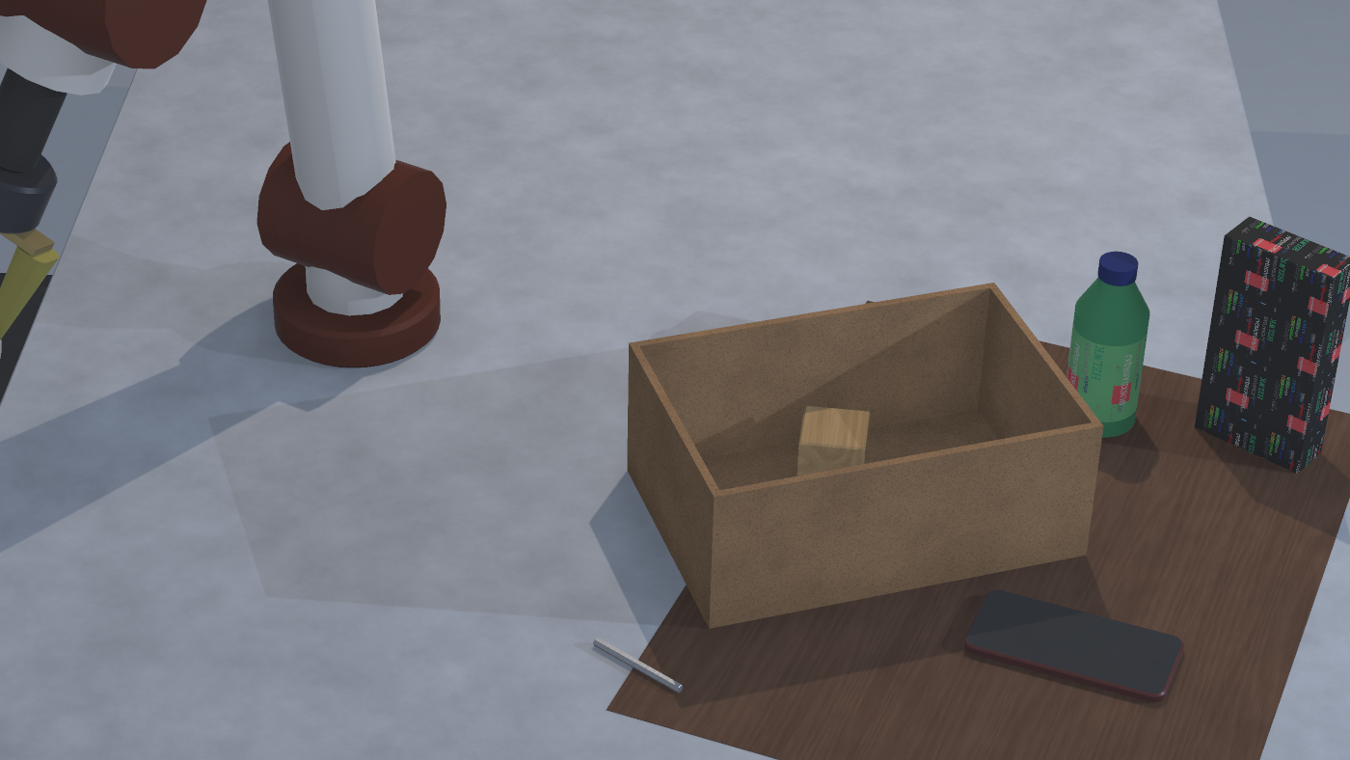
(1) Pixel x=456, y=41 and the bottle seen at x=1110, y=343: which one is nearer to the camera?
Solution: bottle seen at x=1110, y=343
(2) What's the depth to the block seen at x=832, y=439 in m?
Solution: 2.16
(3) How far off is the box seen at x=1274, y=343 from whoever took this picture in m?
Solution: 2.18
(4) How far from the bottle seen at x=1110, y=343 is the box seen at x=1274, y=343 in m?
Solution: 0.12
